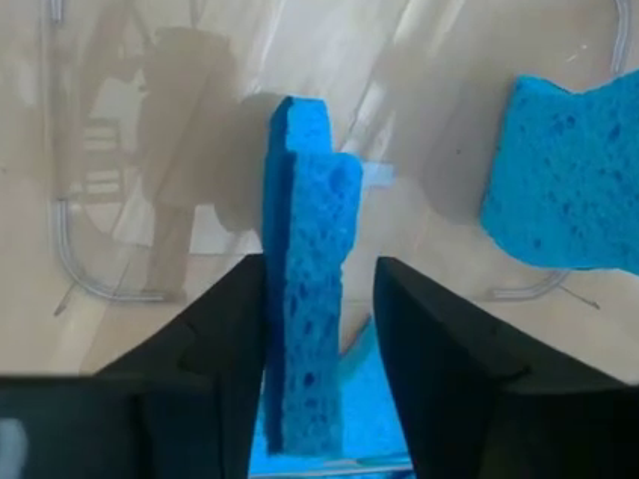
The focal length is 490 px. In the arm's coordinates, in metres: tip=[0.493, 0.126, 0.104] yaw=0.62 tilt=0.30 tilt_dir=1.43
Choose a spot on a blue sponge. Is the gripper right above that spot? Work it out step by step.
Blue sponge: pixel (623, 192)
Spot straight below the gripper: (322, 289)
Gap right in the picture ≈ 0.097 m
Gap up in the picture ≈ 0.018 m
Picture right, in the arm's axes = (cos(yaw), sin(yaw)) = (cos(0.62), sin(0.62)) = (0.814, 0.581)
Picture up, in the arm's axes = (-sin(yaw), cos(yaw)) = (-0.581, 0.814)
Move = gap right × picture right + gap up × picture up = 0.097 × (0.814, 0.581) + 0.018 × (-0.581, 0.814) = (0.069, 0.071) m
Target = tip + move = (0.493, 0.126) + (0.069, 0.071) = (0.562, 0.197) m
Distance to move = √(0.069² + 0.071²) = 0.099 m
Lined up (within 0.02 m)? 0.099 ≥ 0.02, so no
